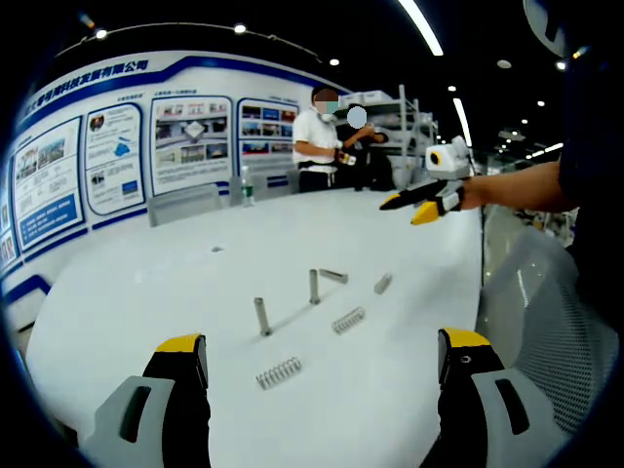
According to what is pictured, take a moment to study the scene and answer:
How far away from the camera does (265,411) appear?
5.65 inches

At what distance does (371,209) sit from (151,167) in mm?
2024

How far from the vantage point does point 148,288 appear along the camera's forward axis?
1.061 ft

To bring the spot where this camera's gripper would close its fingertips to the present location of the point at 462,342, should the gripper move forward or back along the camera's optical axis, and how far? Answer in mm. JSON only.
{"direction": "back", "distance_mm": 41}

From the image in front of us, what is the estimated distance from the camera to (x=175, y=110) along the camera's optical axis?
142.3cm

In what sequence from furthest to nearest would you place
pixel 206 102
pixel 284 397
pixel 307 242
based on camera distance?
pixel 206 102
pixel 307 242
pixel 284 397

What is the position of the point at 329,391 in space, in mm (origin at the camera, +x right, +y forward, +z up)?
(11, 170, -157)

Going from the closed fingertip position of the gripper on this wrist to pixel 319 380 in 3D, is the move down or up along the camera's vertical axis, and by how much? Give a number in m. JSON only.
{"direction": "down", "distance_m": 0.094}

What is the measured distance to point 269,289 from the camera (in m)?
0.355

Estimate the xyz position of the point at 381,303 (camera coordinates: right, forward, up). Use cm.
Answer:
(10.2, 30.8, -10.4)

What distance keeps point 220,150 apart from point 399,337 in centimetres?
237.9

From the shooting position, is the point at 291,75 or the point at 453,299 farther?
the point at 291,75

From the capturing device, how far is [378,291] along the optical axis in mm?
340

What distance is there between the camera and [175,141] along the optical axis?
5.105 ft

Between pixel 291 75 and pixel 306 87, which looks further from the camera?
pixel 306 87

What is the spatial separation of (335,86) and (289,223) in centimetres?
335.3

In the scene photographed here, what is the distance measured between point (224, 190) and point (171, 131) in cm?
95.4

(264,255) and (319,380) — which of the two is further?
(264,255)

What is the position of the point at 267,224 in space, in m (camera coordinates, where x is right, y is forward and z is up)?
(-0.185, 0.739, 0.051)

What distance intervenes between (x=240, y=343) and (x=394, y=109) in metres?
2.716

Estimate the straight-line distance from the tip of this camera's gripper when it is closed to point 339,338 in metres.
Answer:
0.149

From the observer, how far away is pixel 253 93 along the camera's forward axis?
6.554 ft

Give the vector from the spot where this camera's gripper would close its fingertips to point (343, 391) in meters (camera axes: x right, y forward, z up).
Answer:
(0.023, 0.054, -0.099)

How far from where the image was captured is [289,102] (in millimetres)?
2403

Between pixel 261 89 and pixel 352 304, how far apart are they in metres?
2.758

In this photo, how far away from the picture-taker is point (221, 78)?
64.59 inches

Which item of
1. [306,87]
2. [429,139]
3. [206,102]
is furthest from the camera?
[429,139]
